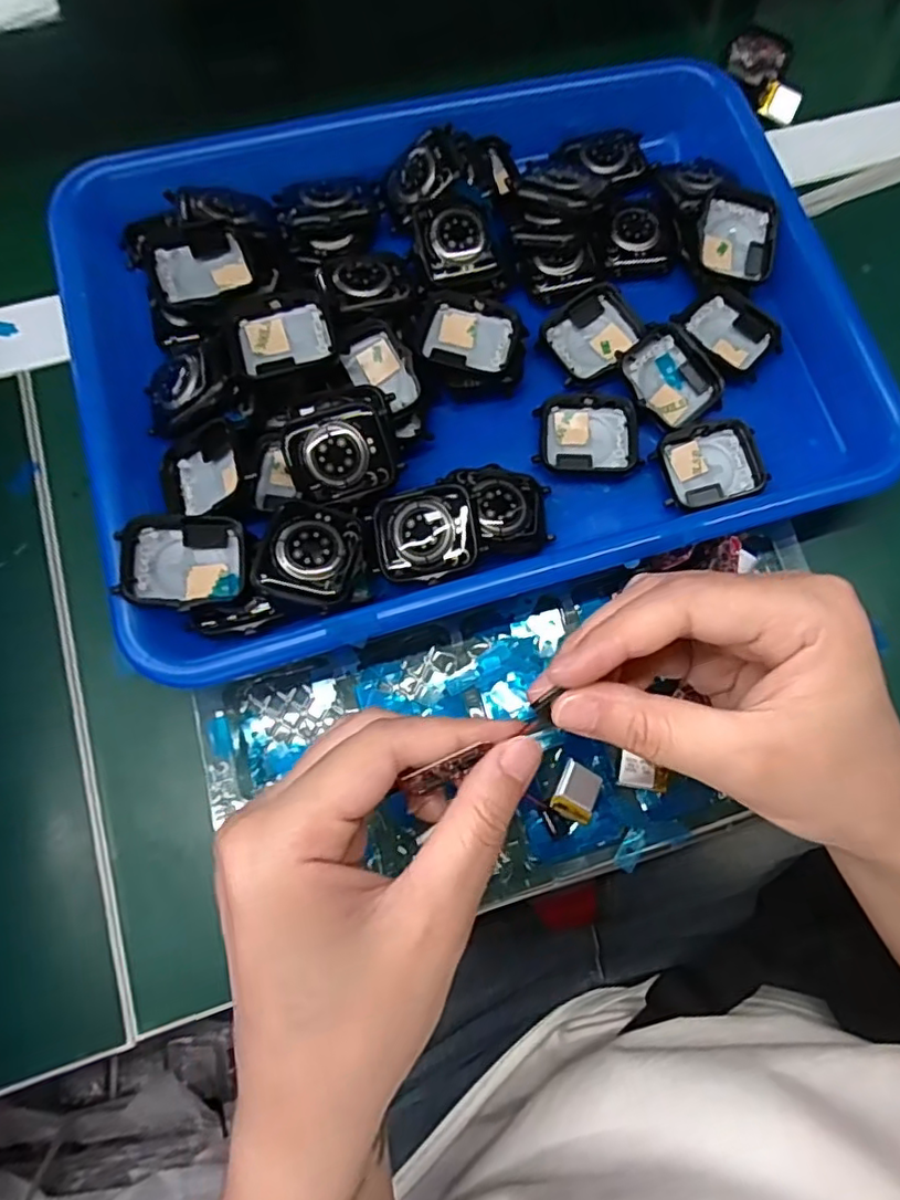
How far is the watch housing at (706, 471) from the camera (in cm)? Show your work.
Opposite edges: (665, 479), (757, 448)
Real size: about 4.3 cm
Size in pixels = sqrt((757 - 665)^2 + (479 - 448)^2) = 97 px
Focal length: about 670 px
Distance = focal length * real size / size in pixels = 670 * 4.3 / 97 = 29.7 cm
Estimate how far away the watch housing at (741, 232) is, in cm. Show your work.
Opposite edges: (737, 191), (737, 282)
Real size: about 4.3 cm
Size in pixels = 282 - 191 = 91 px
Distance = focal length * real size / size in pixels = 670 * 4.3 / 91 = 31.7 cm
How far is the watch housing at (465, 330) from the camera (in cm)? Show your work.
Opposite edges: (418, 334), (526, 334)
Real size: about 4.7 cm
Size in pixels = 526 - 418 = 108 px
Distance = focal length * real size / size in pixels = 670 * 4.7 / 108 = 29.2 cm
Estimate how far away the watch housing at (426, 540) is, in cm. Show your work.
Opposite edges: (373, 534), (477, 534)
Real size: about 4.1 cm
Size in pixels = 477 - 373 = 104 px
Distance = focal length * real size / size in pixels = 670 * 4.1 / 104 = 26.4 cm
